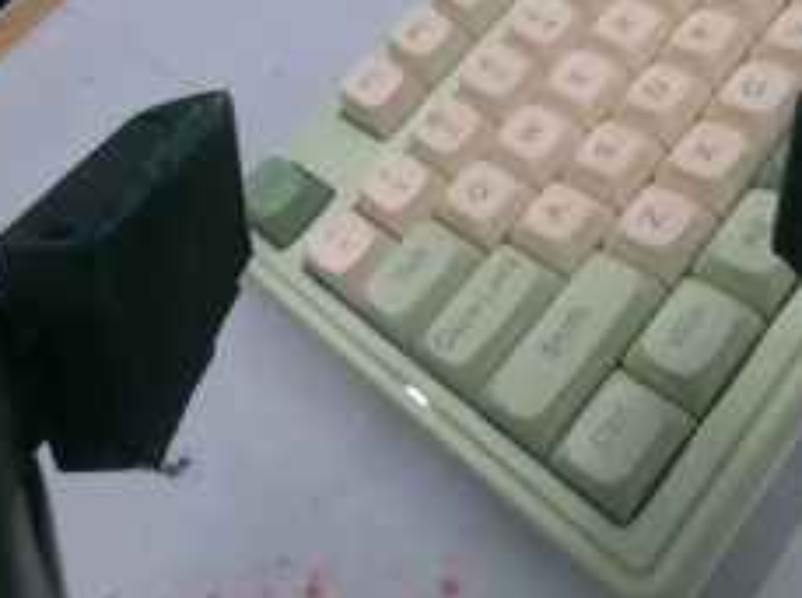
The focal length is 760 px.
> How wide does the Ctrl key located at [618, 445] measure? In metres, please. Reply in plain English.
For the Ctrl key located at [618, 445], the width is 0.017 m.
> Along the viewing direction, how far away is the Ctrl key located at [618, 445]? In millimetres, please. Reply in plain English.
Relative to the camera, the Ctrl key located at [618, 445] sits at a depth of 133 mm.
